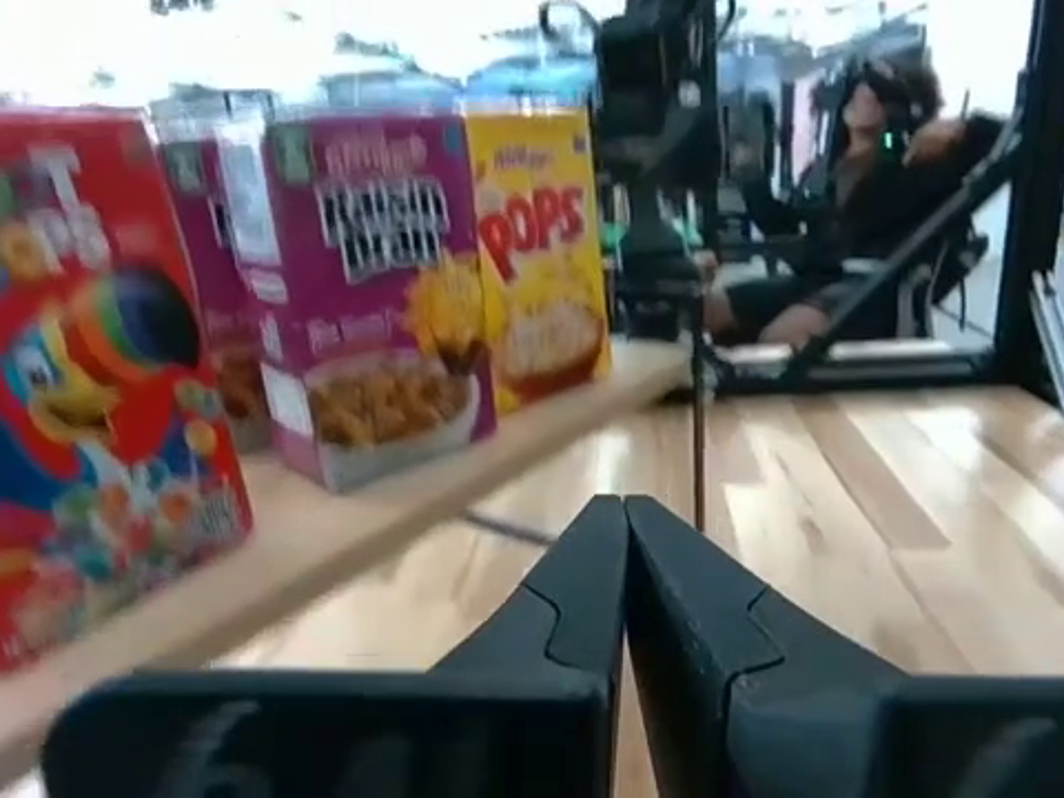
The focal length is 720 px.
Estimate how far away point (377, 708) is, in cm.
3.5
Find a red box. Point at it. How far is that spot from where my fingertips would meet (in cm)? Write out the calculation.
Where the fingertips would meet: at (629, 531), depth: about 11.0 cm
Red box: at (41, 380), depth: about 16.6 cm
Forward = object depth - fingertip depth = 16.6 - 11.0 = 5.6 cm
Right of the fingertips: about -13.2 cm
Down from the fingertips: about -2.5 cm
Total distance = sqrt(forward^2 + right^2 + down^2) = sqrt(5.6^2 + (-13.2)^2 + (-2.5)^2) = 14.6 cm
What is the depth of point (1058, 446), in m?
0.581
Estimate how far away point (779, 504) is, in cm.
52.7
